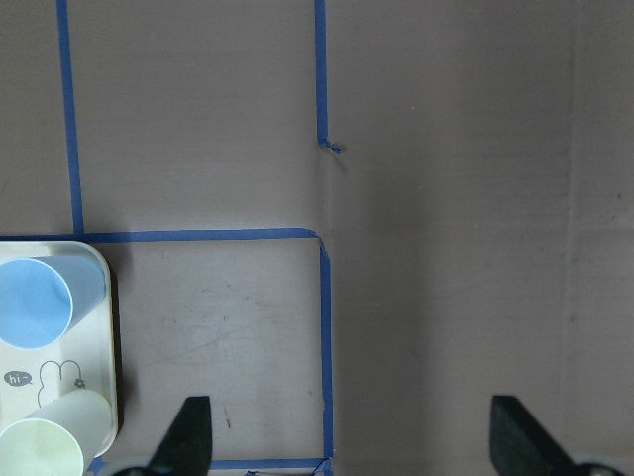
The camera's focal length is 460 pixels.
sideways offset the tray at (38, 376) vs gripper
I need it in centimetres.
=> 30.2 left
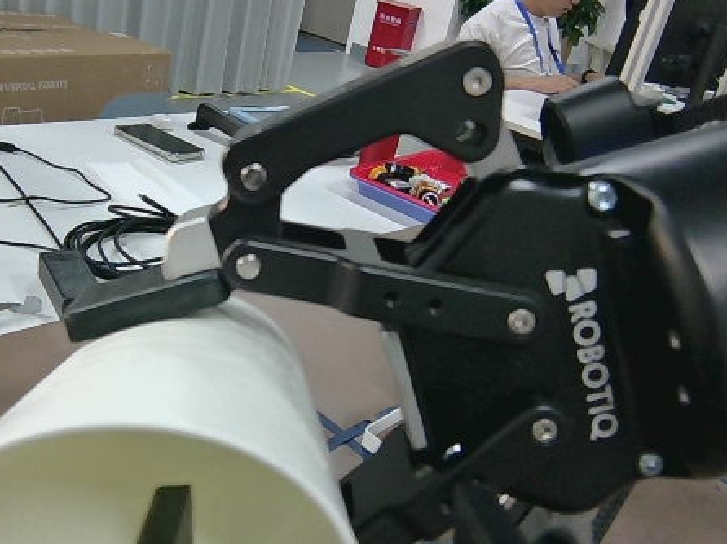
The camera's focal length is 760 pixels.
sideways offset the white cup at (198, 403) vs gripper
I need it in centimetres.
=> 2.5 left
